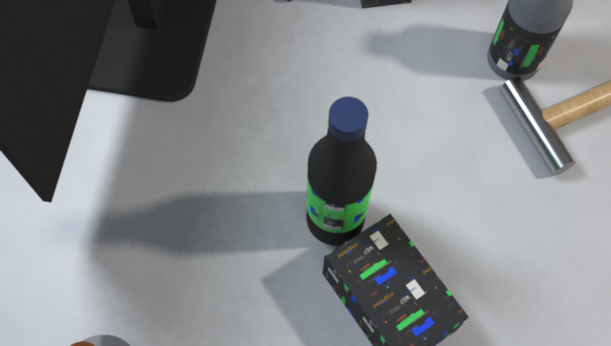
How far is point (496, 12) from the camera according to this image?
0.905 meters

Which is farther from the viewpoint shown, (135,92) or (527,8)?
(135,92)

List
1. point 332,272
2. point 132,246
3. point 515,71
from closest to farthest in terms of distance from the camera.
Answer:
point 332,272 → point 132,246 → point 515,71

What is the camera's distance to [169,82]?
85.4 cm

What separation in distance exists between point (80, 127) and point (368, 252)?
344 millimetres

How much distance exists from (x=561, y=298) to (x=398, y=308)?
181 mm

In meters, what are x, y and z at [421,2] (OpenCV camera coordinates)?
(0.134, -0.197, 0.909)

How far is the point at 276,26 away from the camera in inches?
35.24

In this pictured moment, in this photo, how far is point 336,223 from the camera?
73.1cm

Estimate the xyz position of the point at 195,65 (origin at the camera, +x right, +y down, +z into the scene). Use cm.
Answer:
(-12.1, -11.8, 86.2)

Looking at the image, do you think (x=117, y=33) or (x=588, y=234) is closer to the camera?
(x=588, y=234)

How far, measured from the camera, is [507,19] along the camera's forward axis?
0.798m

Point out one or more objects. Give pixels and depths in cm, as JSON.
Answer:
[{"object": "bottle", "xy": [341, 175], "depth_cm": 64.8}, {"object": "hammer", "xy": [552, 119], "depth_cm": 82.4}]

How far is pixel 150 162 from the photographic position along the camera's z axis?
0.828 metres

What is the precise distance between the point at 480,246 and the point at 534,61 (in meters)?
0.206

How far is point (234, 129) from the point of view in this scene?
844 mm

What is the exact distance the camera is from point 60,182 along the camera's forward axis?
81.8cm

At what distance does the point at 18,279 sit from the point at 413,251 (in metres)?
0.389
